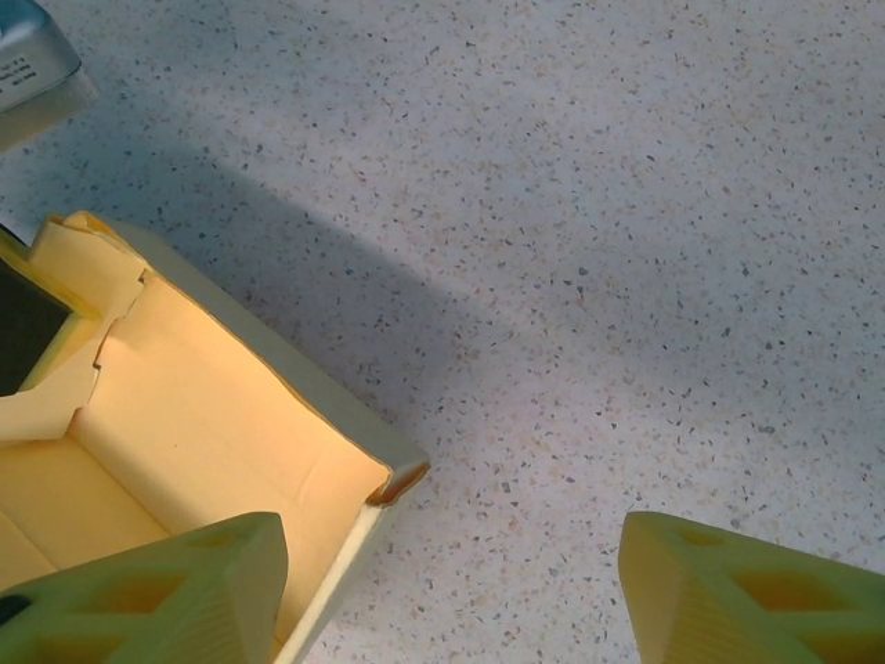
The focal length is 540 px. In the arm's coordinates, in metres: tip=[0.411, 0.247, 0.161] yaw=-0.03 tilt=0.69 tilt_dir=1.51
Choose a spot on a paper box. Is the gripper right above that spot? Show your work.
Paper box: at (168, 418)
Going straight down, the gripper lands at: (445, 494)
Error right in the picture: about -0.117 m
Error up in the picture: about 0.033 m
Picture right, in the arm's axes = (cos(yaw), sin(yaw)) = (cos(-0.03), sin(-0.03)) = (1.000, -0.030)
Picture up, in the arm's axes = (-sin(yaw), cos(yaw)) = (0.030, 1.000)
Move = error right * picture right + error up * picture up = -0.117 * (1.000, -0.030) + 0.033 * (0.030, 1.000) = (-0.116, 0.037) m
Goal = tip + move = (0.411, 0.247) + (-0.116, 0.037) = (0.295, 0.284) m
Distance to move = sqrt((-0.116)^2 + 0.037^2) = 0.122 m
Lined up (within 0.02 m)? 0.122 >= 0.02, so no
